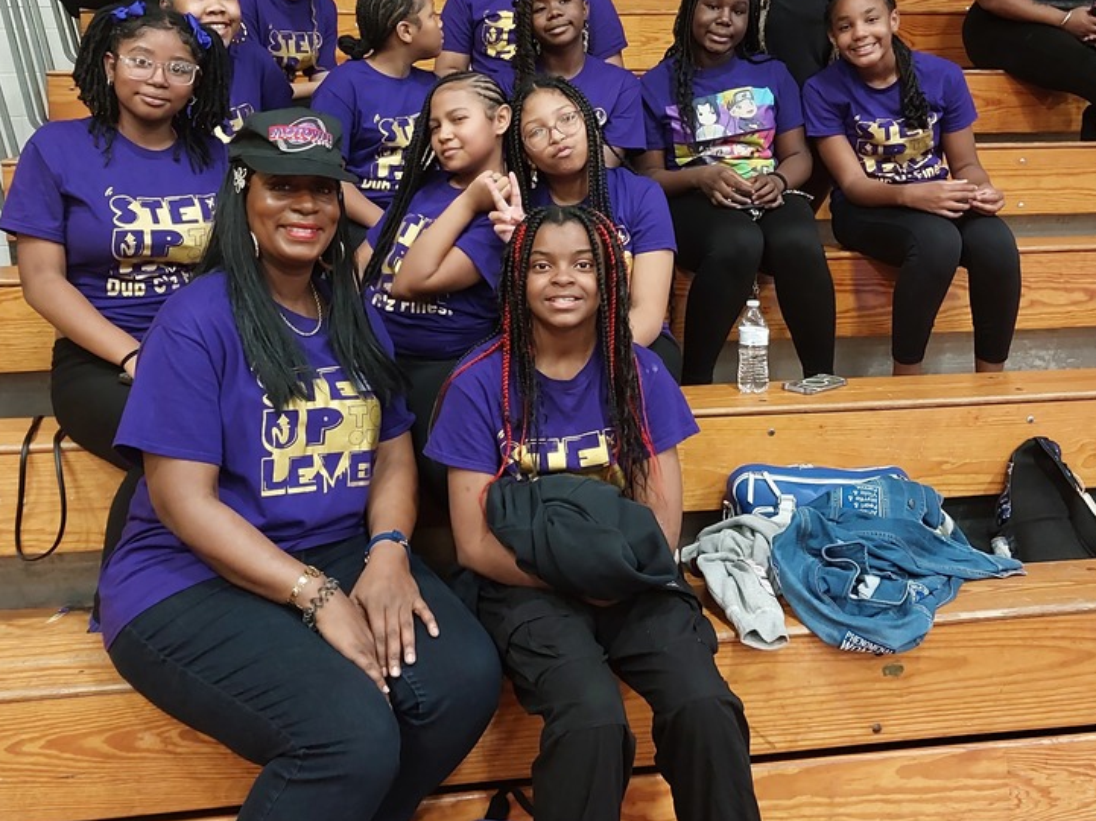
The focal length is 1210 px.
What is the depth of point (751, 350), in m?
2.557
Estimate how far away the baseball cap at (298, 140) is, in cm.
175.0
